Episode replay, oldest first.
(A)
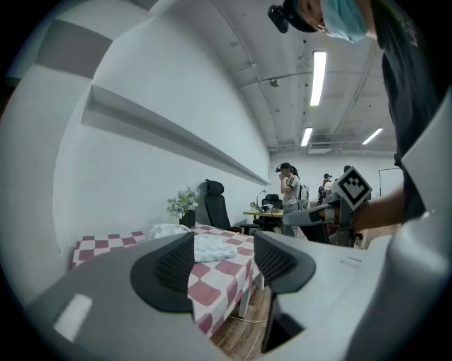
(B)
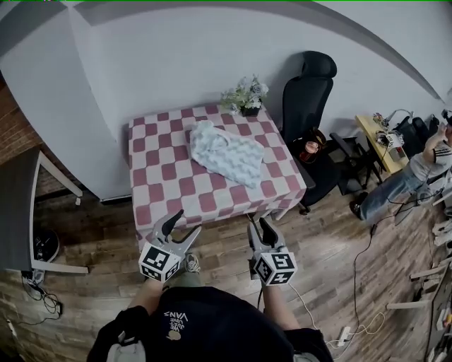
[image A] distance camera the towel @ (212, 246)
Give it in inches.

17.5

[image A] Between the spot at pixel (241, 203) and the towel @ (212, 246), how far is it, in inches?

63.3

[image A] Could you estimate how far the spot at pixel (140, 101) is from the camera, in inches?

16.9

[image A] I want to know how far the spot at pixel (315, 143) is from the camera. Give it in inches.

133.9

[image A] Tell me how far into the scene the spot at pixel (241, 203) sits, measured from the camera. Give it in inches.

79.1

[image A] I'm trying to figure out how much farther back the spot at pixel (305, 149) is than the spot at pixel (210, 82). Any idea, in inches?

120.0

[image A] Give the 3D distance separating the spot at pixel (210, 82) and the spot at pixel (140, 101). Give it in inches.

38.1

